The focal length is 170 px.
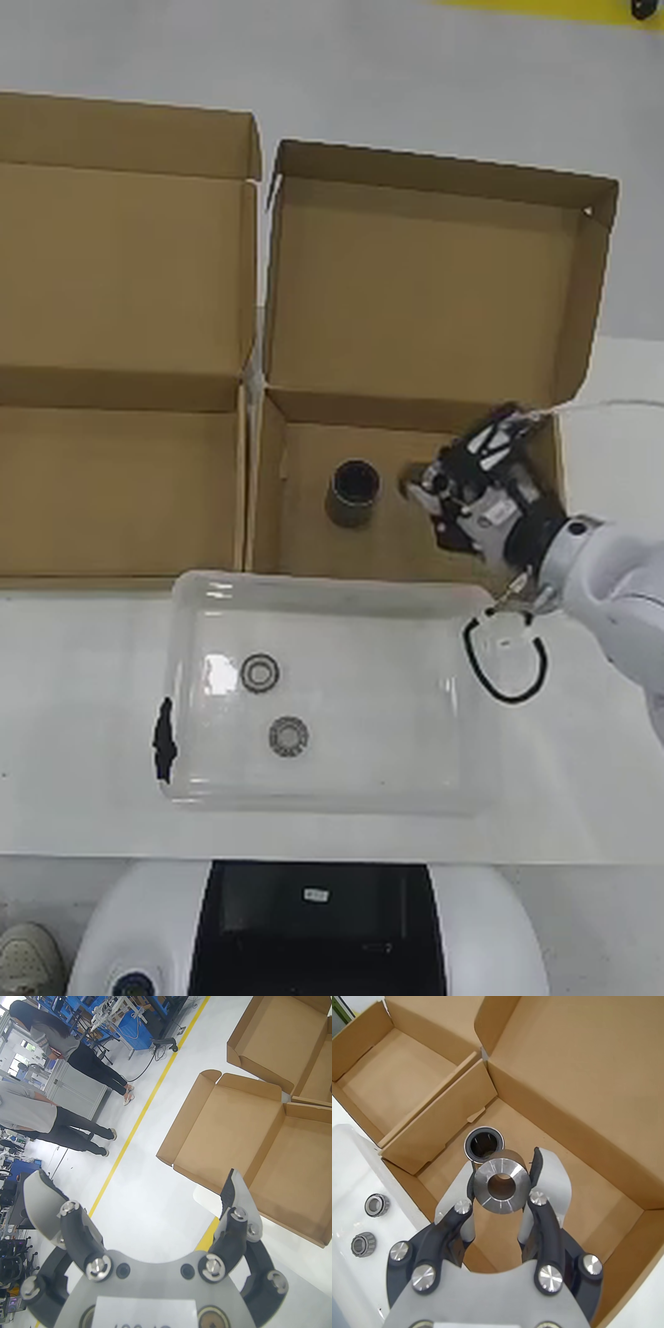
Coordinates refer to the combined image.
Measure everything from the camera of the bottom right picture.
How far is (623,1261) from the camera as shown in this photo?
187mm

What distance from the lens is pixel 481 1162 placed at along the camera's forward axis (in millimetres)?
199

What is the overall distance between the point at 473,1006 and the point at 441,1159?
0.256 metres

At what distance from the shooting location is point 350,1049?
350 mm

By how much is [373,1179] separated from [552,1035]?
35.6 cm

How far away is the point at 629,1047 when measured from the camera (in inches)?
6.30

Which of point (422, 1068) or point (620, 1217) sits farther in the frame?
point (422, 1068)

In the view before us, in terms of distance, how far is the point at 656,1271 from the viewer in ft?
0.682

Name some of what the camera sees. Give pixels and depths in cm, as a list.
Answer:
- silver metal sleeve (502, 1188): 12.0 cm

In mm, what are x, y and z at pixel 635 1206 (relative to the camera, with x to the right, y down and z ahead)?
(190, 61, 225)

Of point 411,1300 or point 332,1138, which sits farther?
point 332,1138

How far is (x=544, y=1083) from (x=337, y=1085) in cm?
45.5

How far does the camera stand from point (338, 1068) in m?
0.353

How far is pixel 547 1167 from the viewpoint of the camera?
0.339ft

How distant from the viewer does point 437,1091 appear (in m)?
0.241

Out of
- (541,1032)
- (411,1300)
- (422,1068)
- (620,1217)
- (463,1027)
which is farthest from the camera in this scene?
(422,1068)

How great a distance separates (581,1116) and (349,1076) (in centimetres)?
49.9

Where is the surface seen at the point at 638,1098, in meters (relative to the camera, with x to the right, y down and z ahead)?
(0.144, -0.066, 0.166)
